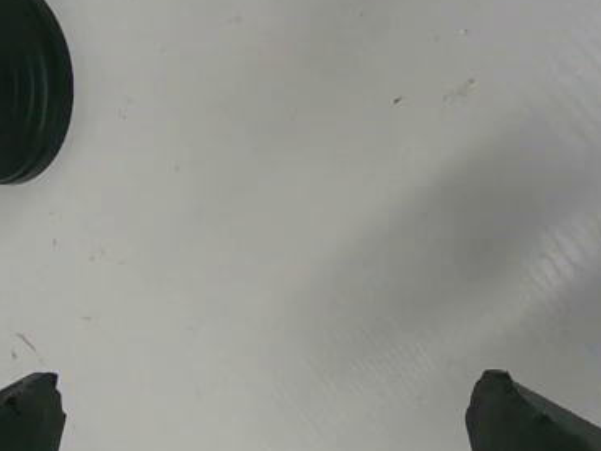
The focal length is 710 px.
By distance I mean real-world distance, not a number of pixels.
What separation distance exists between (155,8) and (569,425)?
0.947 ft

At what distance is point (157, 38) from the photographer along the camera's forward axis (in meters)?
0.34

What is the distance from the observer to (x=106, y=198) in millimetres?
373

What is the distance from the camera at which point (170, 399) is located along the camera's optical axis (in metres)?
0.37

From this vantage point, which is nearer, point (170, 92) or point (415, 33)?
point (415, 33)

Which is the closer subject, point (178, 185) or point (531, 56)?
point (531, 56)

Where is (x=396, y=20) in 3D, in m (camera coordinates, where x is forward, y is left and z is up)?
(0.290, -0.037, 0.080)

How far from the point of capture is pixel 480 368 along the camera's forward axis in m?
0.29

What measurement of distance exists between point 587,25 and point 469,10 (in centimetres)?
4.3

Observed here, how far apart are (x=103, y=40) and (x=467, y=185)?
0.20 m

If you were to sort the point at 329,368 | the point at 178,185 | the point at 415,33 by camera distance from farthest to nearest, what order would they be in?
the point at 178,185 > the point at 329,368 > the point at 415,33

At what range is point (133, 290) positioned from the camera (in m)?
0.37

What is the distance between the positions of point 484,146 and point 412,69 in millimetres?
42

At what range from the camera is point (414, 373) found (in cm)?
30.6

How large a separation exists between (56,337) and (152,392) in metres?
0.07

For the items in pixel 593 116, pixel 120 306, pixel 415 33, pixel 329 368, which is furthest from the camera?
pixel 120 306

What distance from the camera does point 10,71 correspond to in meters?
0.38

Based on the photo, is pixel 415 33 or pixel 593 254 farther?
pixel 415 33

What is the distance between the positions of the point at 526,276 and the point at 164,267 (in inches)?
7.06

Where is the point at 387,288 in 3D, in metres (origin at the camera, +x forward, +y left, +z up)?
(0.306, -0.038, -0.028)

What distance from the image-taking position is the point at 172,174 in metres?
0.35

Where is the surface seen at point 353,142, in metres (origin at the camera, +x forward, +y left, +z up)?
(0.305, -0.022, 0.034)

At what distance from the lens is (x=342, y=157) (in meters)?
0.31
